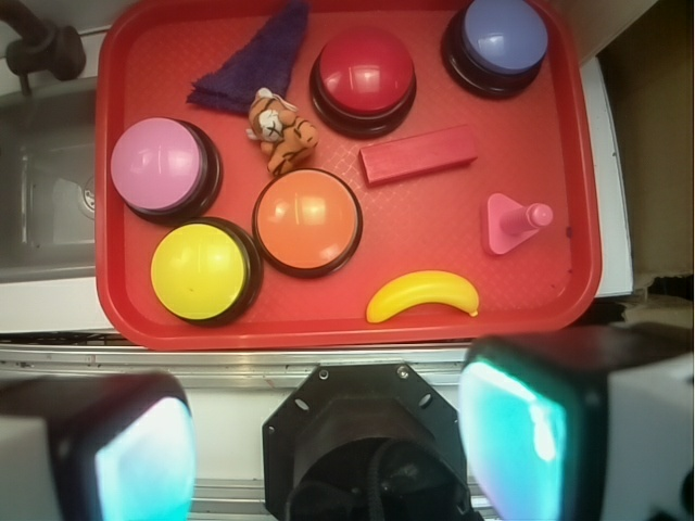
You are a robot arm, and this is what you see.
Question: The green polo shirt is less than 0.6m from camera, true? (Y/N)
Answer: I can't see the green polo shirt here.

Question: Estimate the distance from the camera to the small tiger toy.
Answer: About 0.261m

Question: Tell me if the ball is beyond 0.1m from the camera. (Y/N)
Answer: I can't see the ball here.

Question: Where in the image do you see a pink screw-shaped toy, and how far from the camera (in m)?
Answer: 512,219, 0.263m

